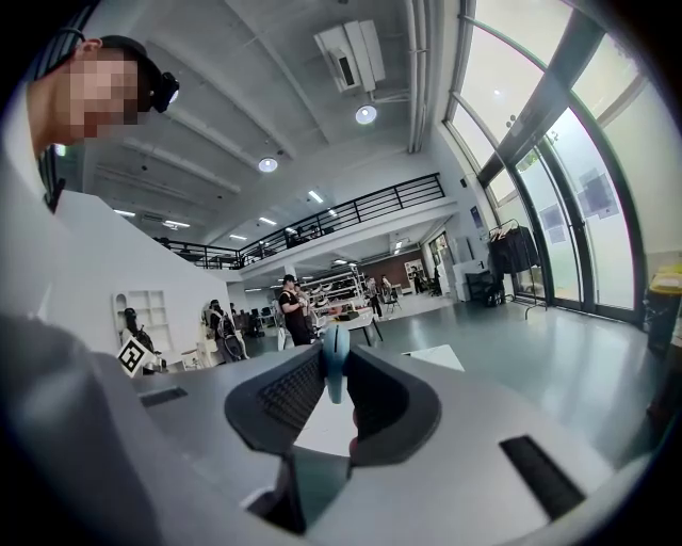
Q: Depth estimate for the point at 415,160, please. (Unit: meters) Round it. Leave out the unit.
A: 4.3
Q: How far is the point at 439,135 from me, looking through this camera (meters)? Round it. Leave out the unit.
A: 3.0
Q: Camera-to-point at 486,295 range (meters)? Round it. Leave out the unit.
A: 2.7
Q: Estimate the true distance between the point at 264,290 and the point at 486,295. (Unit: meters) Round it. Leave out the unit.
A: 7.7
Q: Judge whether the point at 360,187 lies more than 4 m away from the camera.
A: yes
Q: The point at 399,127 or the point at 264,290, farther from camera?
A: point at 264,290
Q: Camera-to-point at 329,239 range (meters)? Round it. Leave out the unit.
A: 4.7
